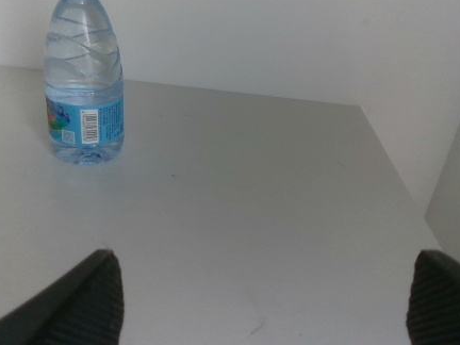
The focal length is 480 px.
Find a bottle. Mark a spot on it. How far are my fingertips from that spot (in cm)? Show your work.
Where the fingertips would meet: at (266, 285), depth: about 11.9 cm
Bottle: at (84, 71), depth: about 40.6 cm
Ahead = object depth - fingertip depth = 40.6 - 11.9 = 28.7 cm
Right of the fingertips: about -13.6 cm
Down from the fingertips: about -10.3 cm
Total distance = sqrt(ahead^2 + right^2 + down^2) = sqrt(28.7^2 + (-13.6)^2 + (-10.3)^2) = 33.4 cm
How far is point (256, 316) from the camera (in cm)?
30.7
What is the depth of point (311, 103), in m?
0.666
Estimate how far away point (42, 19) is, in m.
0.597
